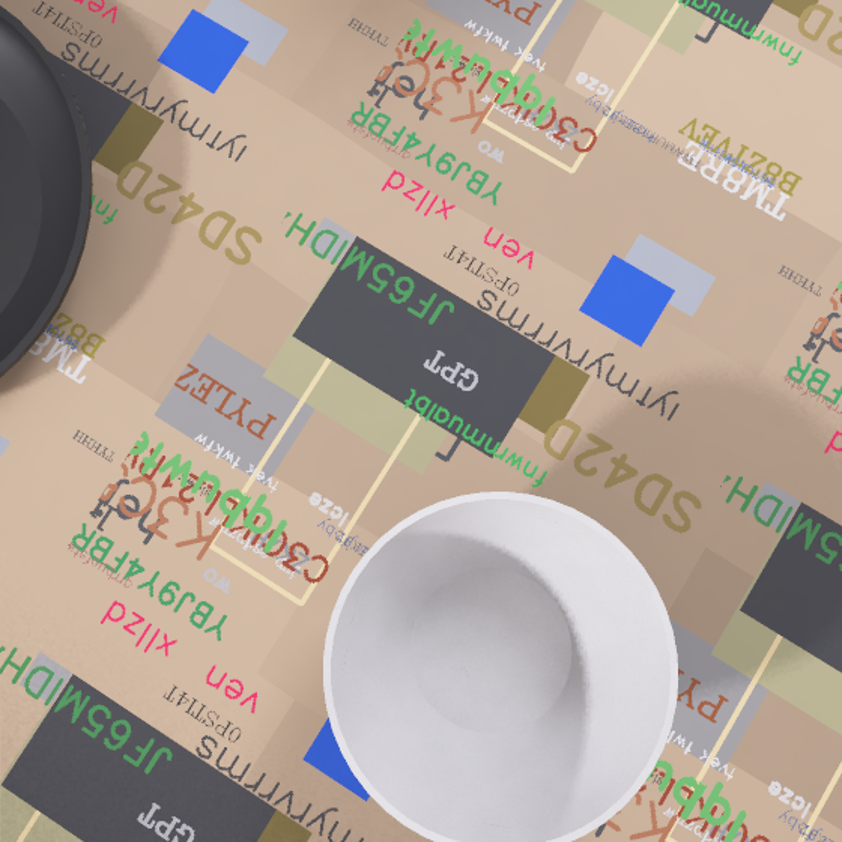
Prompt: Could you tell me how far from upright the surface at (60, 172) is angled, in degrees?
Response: 64

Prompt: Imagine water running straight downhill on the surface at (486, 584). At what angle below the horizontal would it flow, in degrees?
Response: 0

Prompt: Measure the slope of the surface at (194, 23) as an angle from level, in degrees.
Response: 0

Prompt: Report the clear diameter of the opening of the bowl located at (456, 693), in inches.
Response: 3.2

